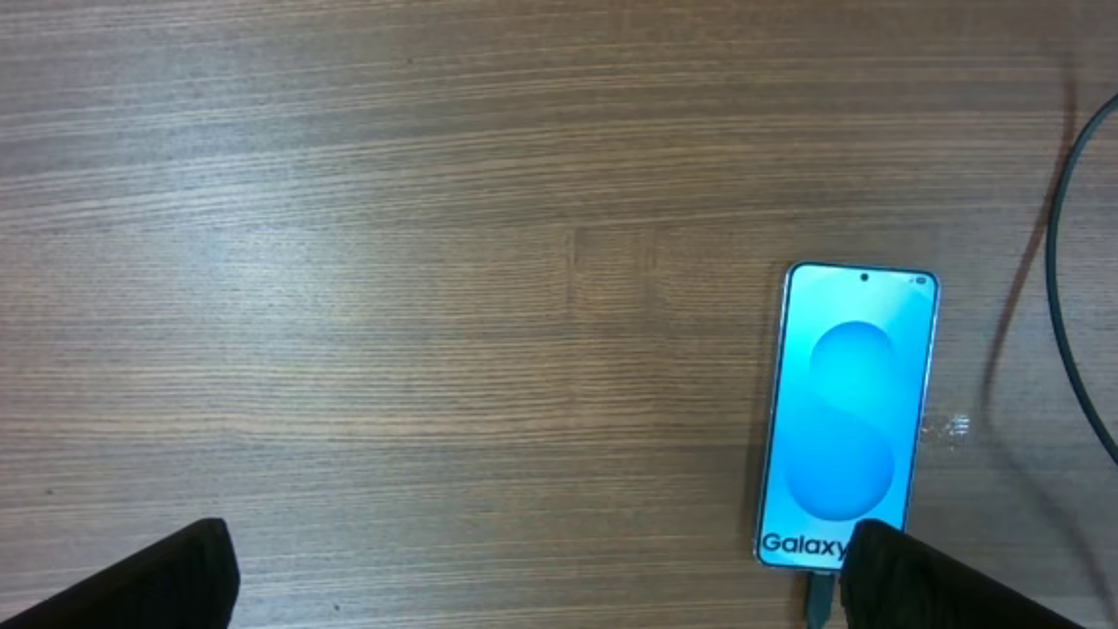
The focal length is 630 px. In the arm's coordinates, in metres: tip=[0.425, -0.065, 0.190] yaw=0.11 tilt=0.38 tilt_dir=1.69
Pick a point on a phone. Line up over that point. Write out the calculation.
Phone: pixel (858, 319)
Where the gripper would land: (545, 370)
Error right in the image ≈ 0.144 m
Error up in the image ≈ 0.025 m
Image right, in the arm's axes = (cos(yaw), sin(yaw)) = (cos(0.11), sin(0.11)) = (0.994, 0.110)
Image up, in the arm's axes = (-sin(yaw), cos(yaw)) = (-0.110, 0.994)
Move = error right · image right + error up · image up = 0.144 · (0.994, 0.110) + 0.025 · (-0.110, 0.994) = (0.140, 0.041) m
New position = tip + move = (0.425, -0.065) + (0.140, 0.041) = (0.565, -0.024) m
Distance to move = √(0.140² + 0.041²) = 0.146 m
Lined up before moving (within 0.02 m)? 0.146 ≥ 0.02, so no
